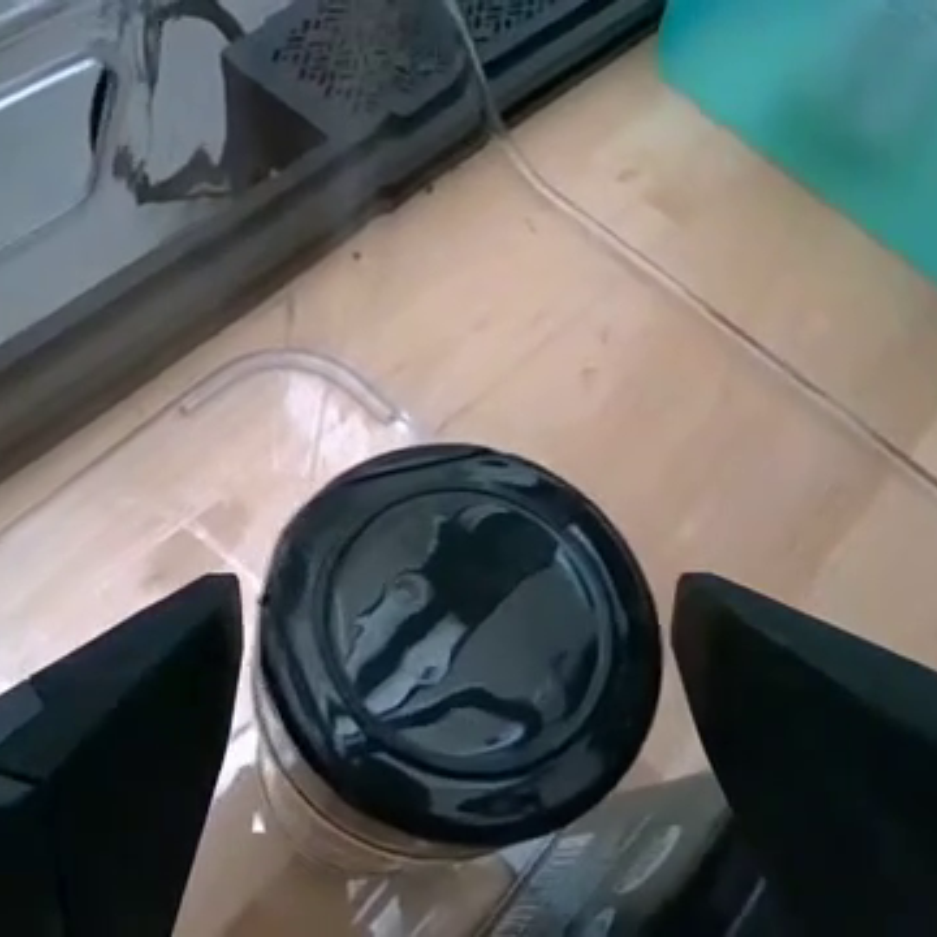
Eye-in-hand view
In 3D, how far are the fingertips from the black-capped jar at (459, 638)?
Approximately 25 millimeters
